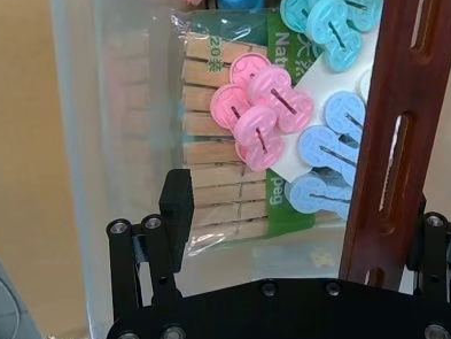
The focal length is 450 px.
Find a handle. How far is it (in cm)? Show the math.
Position in the image: (404, 67)
Edge pixels: (374, 59), (448, 76)
Size in pixels = sqrt((448 - 374)^2 + (76 - 59)^2) = 76 px
True size: about 2.0 cm
Distance from the camera = focal length * true size / size in pixels = 450 * 2.0 / 76 = 11.8 cm
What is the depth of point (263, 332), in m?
0.097
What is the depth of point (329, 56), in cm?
25.9
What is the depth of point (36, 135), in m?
0.301
